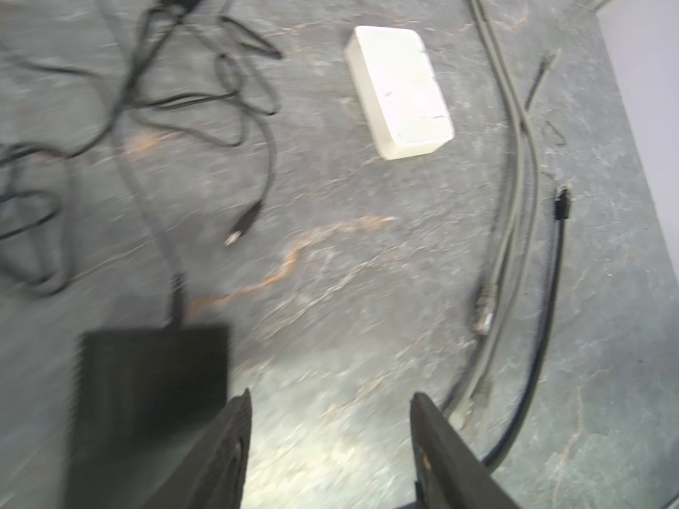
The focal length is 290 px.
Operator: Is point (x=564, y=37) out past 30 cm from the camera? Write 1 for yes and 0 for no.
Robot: 1
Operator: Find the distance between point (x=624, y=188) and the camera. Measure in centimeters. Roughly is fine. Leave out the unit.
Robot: 44
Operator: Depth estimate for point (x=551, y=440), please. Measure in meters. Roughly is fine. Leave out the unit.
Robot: 0.28
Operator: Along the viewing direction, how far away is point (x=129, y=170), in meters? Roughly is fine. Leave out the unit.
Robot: 0.16
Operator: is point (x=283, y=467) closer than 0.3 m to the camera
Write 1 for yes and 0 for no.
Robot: 1
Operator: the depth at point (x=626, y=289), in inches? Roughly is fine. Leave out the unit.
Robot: 15
